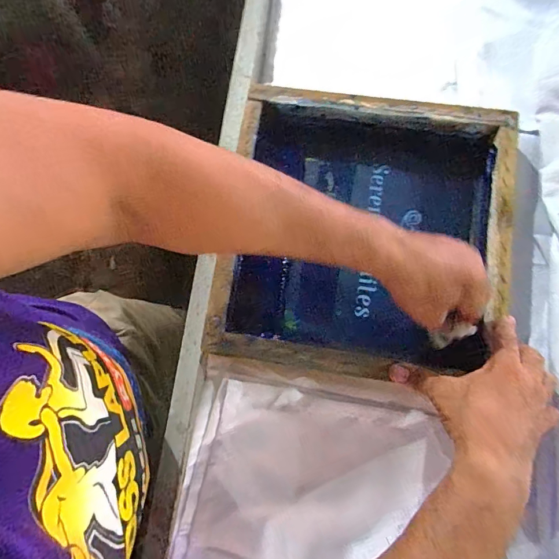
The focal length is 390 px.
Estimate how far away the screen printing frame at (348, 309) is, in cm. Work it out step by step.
Opposite edges: (398, 99), (352, 401)
Real span ≈ 36.2 cm
Span in pixels = √((398 - 352)² + (401 - 99)²) = 305 px
Distance = focal length · real span / span in pixels = 390 · 36.2 / 305 = 46.3 cm
